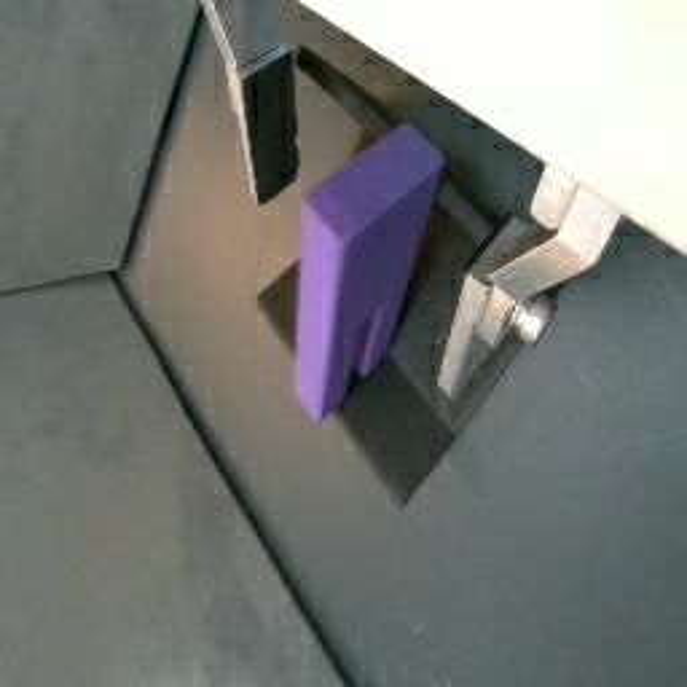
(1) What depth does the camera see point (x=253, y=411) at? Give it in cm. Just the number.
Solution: 30.5
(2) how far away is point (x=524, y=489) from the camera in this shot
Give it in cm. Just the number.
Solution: 20.9
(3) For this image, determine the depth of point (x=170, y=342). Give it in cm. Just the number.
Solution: 34.9
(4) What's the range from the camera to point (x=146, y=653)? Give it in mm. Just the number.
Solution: 277
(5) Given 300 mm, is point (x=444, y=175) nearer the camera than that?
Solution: Yes.
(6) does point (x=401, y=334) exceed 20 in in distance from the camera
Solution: No.
